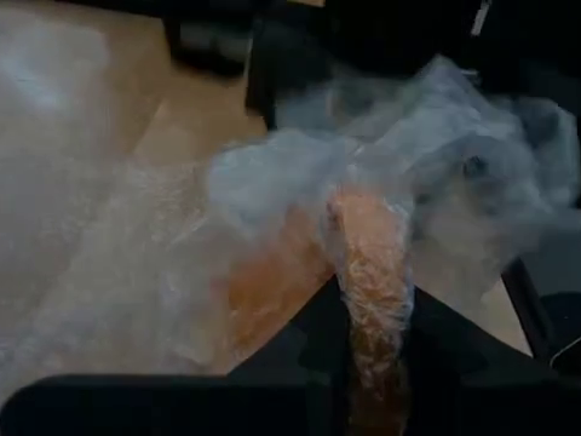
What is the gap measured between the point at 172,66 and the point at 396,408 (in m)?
0.320

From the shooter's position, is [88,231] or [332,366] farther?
[88,231]

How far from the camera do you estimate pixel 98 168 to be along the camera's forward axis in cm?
23.9

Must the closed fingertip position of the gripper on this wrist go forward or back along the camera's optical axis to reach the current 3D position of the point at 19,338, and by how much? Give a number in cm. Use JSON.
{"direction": "forward", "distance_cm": 5.9}

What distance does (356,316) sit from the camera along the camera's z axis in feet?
0.261

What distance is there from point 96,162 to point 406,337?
222 millimetres

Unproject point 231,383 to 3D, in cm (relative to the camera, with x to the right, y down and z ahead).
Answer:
(-0.5, 1.5, 3.5)

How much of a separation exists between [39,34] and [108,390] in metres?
0.392

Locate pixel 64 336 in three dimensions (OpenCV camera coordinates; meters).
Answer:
(-0.092, 0.049, 0.169)

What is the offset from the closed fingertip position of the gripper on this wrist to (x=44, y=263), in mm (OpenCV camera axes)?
(-134, 1, 84)

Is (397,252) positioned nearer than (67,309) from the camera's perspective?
Yes

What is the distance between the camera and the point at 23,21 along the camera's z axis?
0.351 meters

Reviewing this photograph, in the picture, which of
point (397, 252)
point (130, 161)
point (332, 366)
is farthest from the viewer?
point (130, 161)

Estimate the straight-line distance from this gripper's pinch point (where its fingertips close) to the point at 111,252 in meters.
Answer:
0.139

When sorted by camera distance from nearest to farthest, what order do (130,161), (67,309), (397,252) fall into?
(397,252) < (67,309) < (130,161)

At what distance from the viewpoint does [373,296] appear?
81mm

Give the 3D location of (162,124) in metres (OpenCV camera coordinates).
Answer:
(-0.085, -0.063, 0.273)

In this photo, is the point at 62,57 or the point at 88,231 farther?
the point at 62,57

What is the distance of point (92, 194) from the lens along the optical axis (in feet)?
0.736

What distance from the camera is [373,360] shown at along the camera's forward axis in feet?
0.251

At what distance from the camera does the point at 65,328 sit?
0.171m

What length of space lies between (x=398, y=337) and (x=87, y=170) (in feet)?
0.714

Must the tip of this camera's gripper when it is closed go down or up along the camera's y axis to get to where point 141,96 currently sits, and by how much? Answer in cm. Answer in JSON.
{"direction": "up", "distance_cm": 10.8}

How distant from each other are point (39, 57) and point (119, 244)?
0.204m

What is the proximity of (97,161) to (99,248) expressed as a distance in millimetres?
69

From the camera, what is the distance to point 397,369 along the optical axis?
0.077 meters

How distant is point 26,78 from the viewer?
0.965 feet
